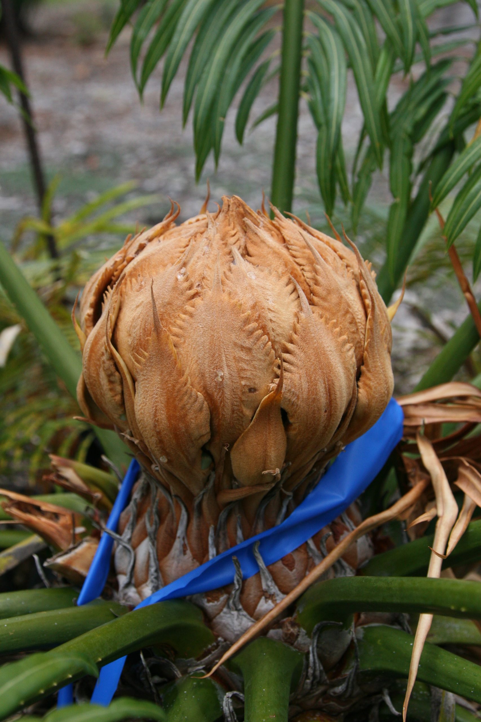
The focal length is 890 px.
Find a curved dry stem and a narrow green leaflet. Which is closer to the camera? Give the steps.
Curved dry stem: at (326, 566), depth ≈ 64.9 cm
Narrow green leaflet: at (329, 105), depth ≈ 88.2 cm
Compare the depths: 64.9 < 88.2
Answer: curved dry stem
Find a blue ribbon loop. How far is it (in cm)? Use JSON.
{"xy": [269, 540], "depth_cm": 66.7}
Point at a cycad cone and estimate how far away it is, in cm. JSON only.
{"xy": [229, 388], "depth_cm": 58.8}
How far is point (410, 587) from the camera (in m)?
0.553
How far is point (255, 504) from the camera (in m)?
0.663
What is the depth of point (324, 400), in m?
0.595
